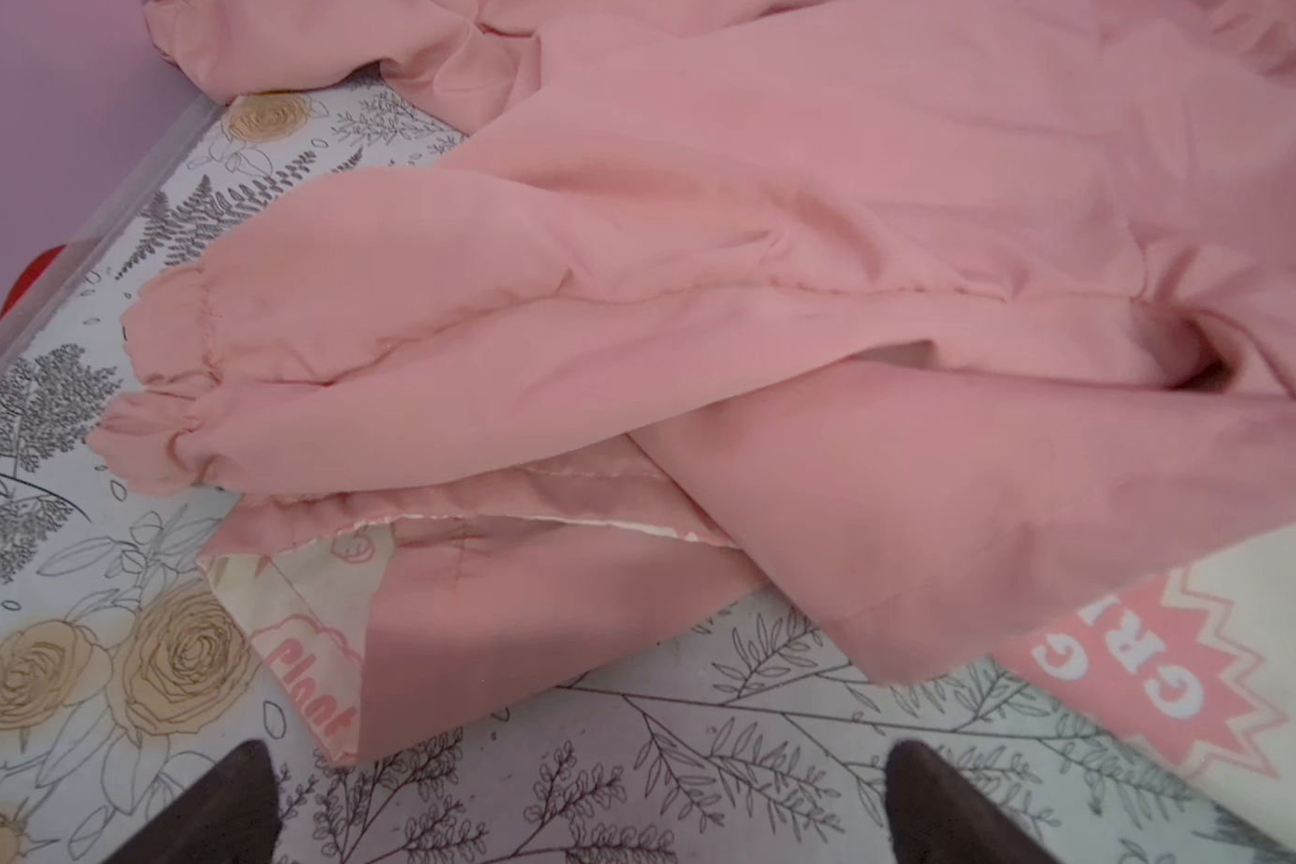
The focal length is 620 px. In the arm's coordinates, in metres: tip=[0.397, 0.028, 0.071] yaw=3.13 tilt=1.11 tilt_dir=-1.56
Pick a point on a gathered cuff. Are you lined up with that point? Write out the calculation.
Gathered cuff: pixel (173, 411)
Going straight down, the gripper lands at: (589, 826)
Offset right in the image ≈ -0.108 m
Offset up in the image ≈ 0.085 m
Image right, in the arm's axes = (cos(yaw), sin(yaw)) = (cos(3.13), sin(3.13)) = (-1.000, 0.012)
Image up, in the arm's axes = (-sin(yaw), cos(yaw)) = (-0.012, -1.000)
Move = offset right × image right + offset up × image up = -0.108 × (-1.000, 0.012) + 0.085 × (-0.012, -1.000) = (0.107, -0.086) m
Goal = tip + move = (0.397, 0.028) + (0.107, -0.086) = (0.504, -0.058) m
Distance to move = √(0.107² + (-0.086)²) = 0.137 m
Lined up (within 0.02 m)? 0.137 ≥ 0.02, so no
